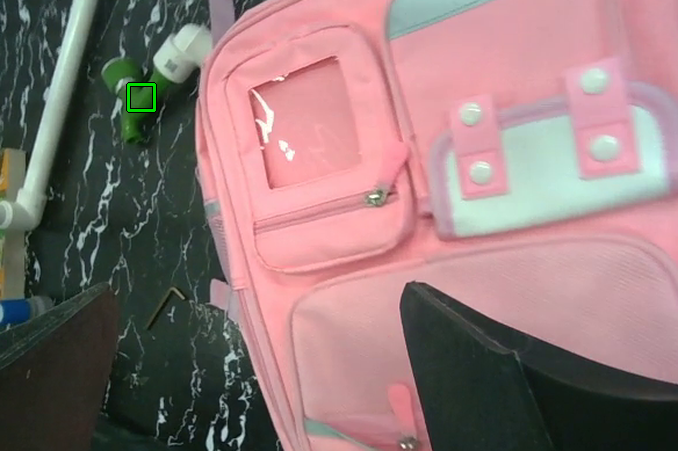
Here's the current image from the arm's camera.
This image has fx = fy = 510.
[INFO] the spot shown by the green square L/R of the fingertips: left
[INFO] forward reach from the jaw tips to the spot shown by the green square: 35 centimetres
